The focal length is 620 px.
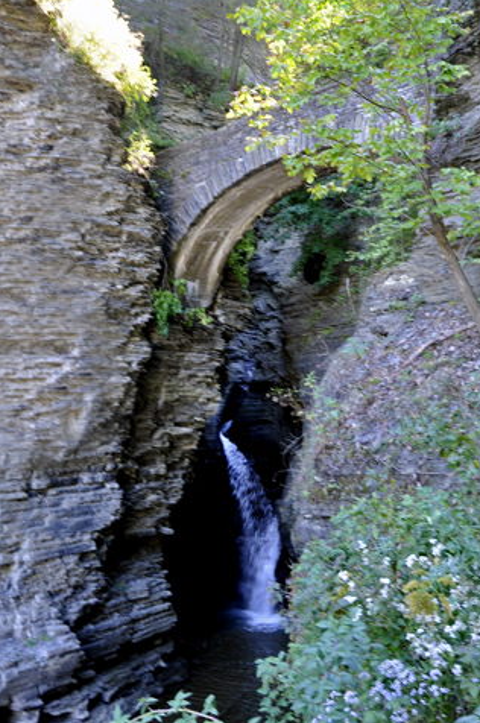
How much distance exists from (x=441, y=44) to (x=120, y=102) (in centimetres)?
505

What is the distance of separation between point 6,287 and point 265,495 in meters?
8.10

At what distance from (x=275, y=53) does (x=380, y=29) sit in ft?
5.51

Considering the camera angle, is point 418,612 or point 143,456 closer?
point 418,612

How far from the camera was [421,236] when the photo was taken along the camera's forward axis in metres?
10.3

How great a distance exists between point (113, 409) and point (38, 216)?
2905 millimetres

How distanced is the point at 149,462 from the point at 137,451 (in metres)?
0.31

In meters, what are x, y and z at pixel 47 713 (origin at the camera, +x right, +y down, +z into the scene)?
(-2.27, 4.10, 7.76)

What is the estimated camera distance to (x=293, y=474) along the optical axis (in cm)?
1144

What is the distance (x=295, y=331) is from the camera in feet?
47.1

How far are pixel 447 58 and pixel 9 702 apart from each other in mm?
10843

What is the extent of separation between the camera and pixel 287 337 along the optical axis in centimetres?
1465

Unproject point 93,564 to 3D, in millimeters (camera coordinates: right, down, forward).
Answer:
(-1988, 2712, 8708)

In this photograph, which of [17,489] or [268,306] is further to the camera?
[268,306]

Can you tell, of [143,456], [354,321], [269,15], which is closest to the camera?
[269,15]

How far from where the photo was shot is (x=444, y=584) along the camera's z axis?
2.90 m

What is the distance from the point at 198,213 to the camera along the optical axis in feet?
34.2

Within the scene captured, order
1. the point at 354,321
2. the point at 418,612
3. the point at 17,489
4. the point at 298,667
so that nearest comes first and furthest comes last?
the point at 418,612
the point at 298,667
the point at 17,489
the point at 354,321

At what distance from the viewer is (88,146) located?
8.84m

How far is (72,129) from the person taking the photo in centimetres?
868

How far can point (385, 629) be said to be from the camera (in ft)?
10.2

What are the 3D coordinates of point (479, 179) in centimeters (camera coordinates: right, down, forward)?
(259, -197, 659)

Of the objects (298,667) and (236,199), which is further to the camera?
(236,199)
